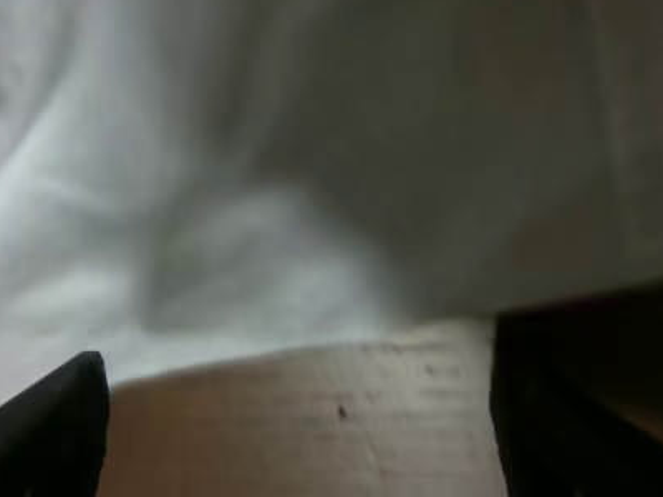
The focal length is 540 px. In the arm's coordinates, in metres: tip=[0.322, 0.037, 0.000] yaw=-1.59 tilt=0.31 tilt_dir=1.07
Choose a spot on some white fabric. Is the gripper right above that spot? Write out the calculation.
White fabric: at (236, 126)
Spot straight below the gripper: (312, 354)
Gap right in the image ~ -0.015 m
Gap up in the image ~ 0.045 m
Image right, in the arm's axes = (cos(yaw), sin(yaw)) = (cos(-1.59), sin(-1.59)) = (-0.019, -1.000)
Image up, in the arm's axes = (-sin(yaw), cos(yaw)) = (1.000, -0.019)
Move = gap right * image right + gap up * image up = -0.015 * (-0.019, -1.000) + 0.045 * (1.000, -0.019) = (0.045, 0.014) m
New position = tip + move = (0.322, 0.037) + (0.045, 0.014) = (0.367, 0.051) m
Distance to move = sqrt(0.045**2 + 0.014**2) = 0.047 m
Lined up (within 0.02 m)? 0.047 >= 0.02, so no
